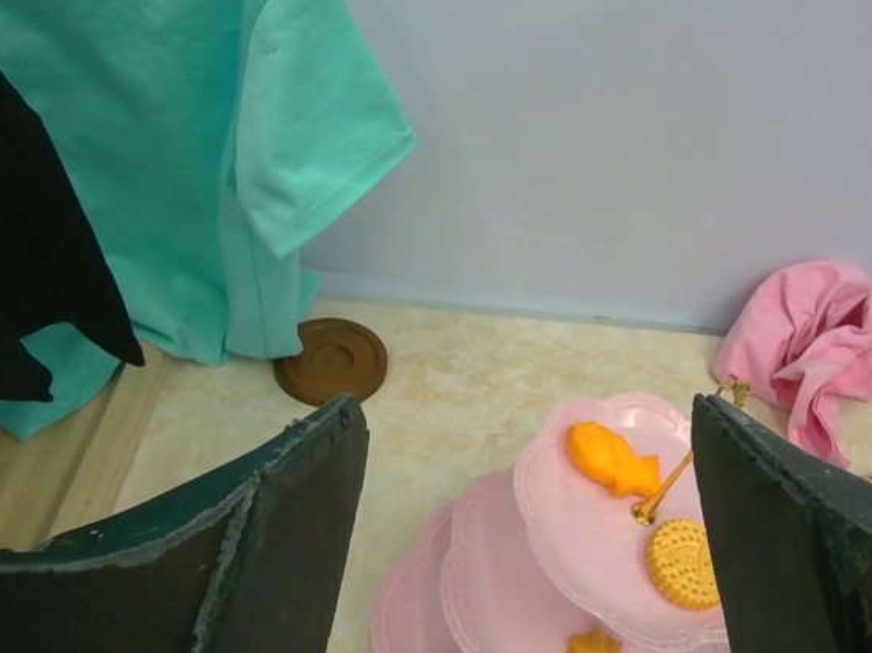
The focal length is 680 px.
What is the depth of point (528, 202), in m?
0.726
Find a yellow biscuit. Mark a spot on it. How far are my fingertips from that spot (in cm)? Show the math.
Where the fingertips would meet: at (527, 412), depth: about 14.9 cm
Yellow biscuit: at (680, 566), depth: about 35.2 cm
Ahead = object depth - fingertip depth = 35.2 - 14.9 = 20.3 cm
Right of the fingertips: about 8.0 cm
Down from the fingertips: about 10.7 cm
Distance = sqrt(ahead^2 + right^2 + down^2) = sqrt(20.3^2 + 8.0^2 + 10.7^2) = 24.3 cm
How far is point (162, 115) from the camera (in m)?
0.453
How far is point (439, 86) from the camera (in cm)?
63.0
